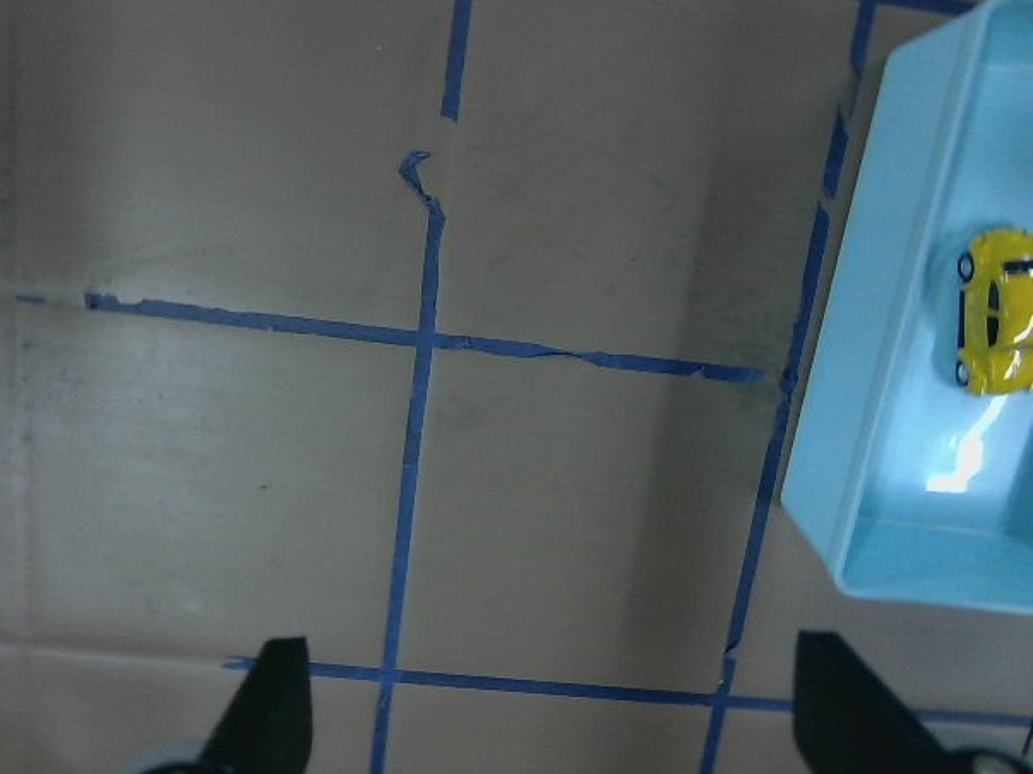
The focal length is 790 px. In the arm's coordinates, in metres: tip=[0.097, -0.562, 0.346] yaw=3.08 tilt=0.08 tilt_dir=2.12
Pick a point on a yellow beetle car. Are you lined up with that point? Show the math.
Yellow beetle car: pixel (996, 262)
Spot straight below the gripper: (483, 370)
Offset right in the picture: about 0.306 m
Offset up in the picture: about 0.064 m
Picture right, in the arm's axes = (cos(yaw), sin(yaw)) = (cos(3.08), sin(3.08)) = (-0.998, 0.062)
Picture up, in the arm's axes = (-sin(yaw), cos(yaw)) = (-0.062, -0.998)
Move = offset right * picture right + offset up * picture up = 0.306 * (-0.998, 0.062) + 0.064 * (-0.062, -0.998) = (-0.309, -0.045) m
Target = tip + move = (0.097, -0.562) + (-0.309, -0.045) = (-0.212, -0.607) m
Length of the move = sqrt((-0.309)^2 + (-0.045)^2) = 0.312 m
Lined up (within 0.02 m)? 0.312 >= 0.02, so no
